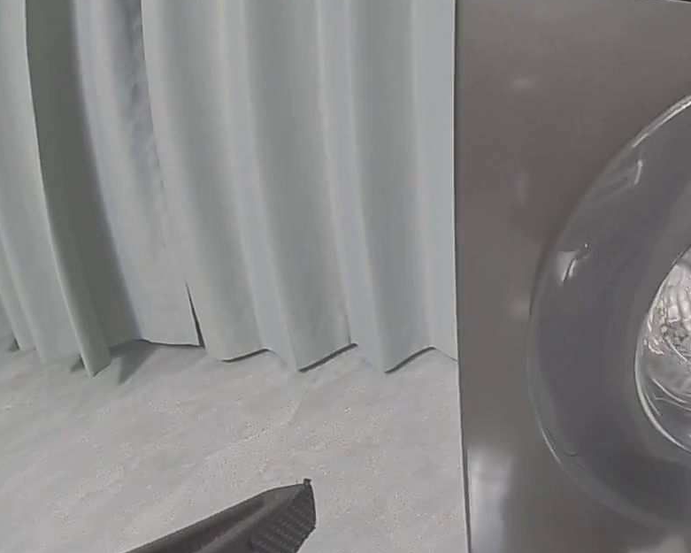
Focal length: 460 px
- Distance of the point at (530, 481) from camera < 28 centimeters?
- nope
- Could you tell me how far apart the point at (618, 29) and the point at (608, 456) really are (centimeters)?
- About 35.0 centimeters.
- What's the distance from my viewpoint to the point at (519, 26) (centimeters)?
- Looks like 25.4 centimeters.
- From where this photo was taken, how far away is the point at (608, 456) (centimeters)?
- Roughly 34.7 centimeters.
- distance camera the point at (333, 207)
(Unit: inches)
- The depth is 38.3 inches.
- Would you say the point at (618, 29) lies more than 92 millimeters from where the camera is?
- yep
